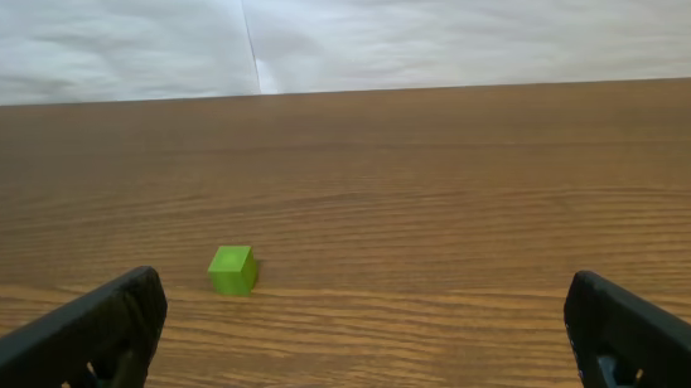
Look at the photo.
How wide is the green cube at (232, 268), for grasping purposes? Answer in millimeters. Approximately 37 mm.
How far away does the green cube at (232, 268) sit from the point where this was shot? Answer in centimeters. Approximately 30.8 cm.
